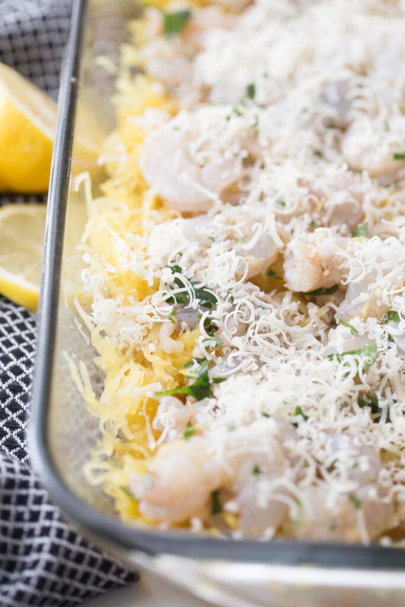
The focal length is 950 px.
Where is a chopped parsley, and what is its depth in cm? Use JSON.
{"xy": [197, 385], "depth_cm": 28.4}
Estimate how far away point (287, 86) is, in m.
0.39
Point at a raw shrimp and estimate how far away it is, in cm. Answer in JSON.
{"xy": [193, 160], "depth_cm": 34.2}
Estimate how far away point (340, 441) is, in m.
0.27
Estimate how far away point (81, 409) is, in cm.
27.6
